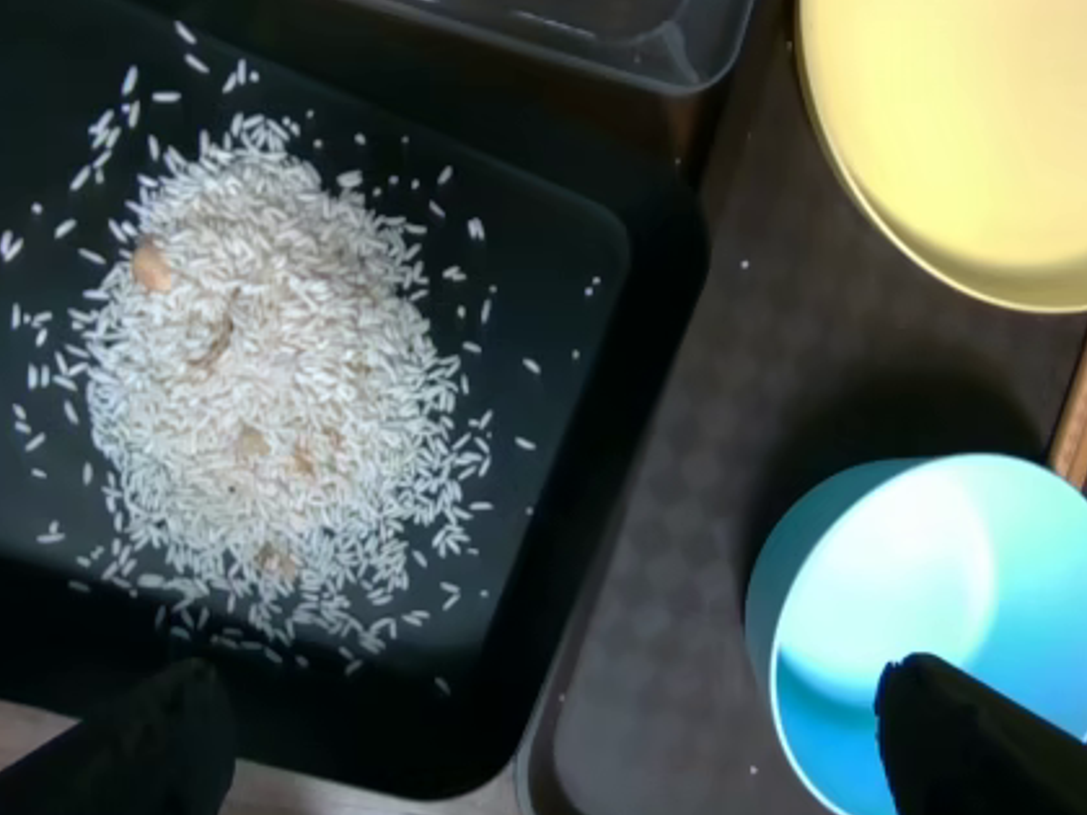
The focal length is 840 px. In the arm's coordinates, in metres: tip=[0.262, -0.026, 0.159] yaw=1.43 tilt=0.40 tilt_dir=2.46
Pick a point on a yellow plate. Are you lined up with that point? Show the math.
Yellow plate: pixel (1057, 78)
Spot straight below the gripper: (429, 454)
Offset right in the picture: about 0.209 m
Offset up in the picture: about 0.125 m
Picture right, in the arm's axes = (cos(yaw), sin(yaw)) = (cos(1.43), sin(1.43)) = (0.140, 0.990)
Picture up, in the arm's axes = (-sin(yaw), cos(yaw)) = (-0.990, 0.140)
Move = offset right * picture right + offset up * picture up = 0.209 * (0.140, 0.990) + 0.125 * (-0.990, 0.140) = (-0.094, 0.224) m
New position = tip + move = (0.262, -0.026) + (-0.094, 0.224) = (0.168, 0.198) m
Length of the move = sqrt((-0.094)^2 + 0.224^2) = 0.243 m
Lined up (within 0.02 m)? 0.243 >= 0.02, so no
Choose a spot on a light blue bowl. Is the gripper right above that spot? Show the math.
Light blue bowl: pixel (943, 557)
Spot straight below the gripper: (429, 454)
Offset right in the picture: about 0.181 m
Offset up in the picture: about -0.041 m
Picture right, in the arm's axes = (cos(yaw), sin(yaw)) = (cos(1.43), sin(1.43)) = (0.140, 0.990)
Picture up, in the arm's axes = (-sin(yaw), cos(yaw)) = (-0.990, 0.140)
Move = offset right * picture right + offset up * picture up = 0.181 * (0.140, 0.990) + (-0.041) * (-0.990, 0.140) = (0.066, 0.173) m
New position = tip + move = (0.262, -0.026) + (0.066, 0.173) = (0.328, 0.147) m
Length of the move = sqrt(0.066^2 + 0.173^2) = 0.185 m
Lined up (within 0.02 m)? 0.185 >= 0.02, so no
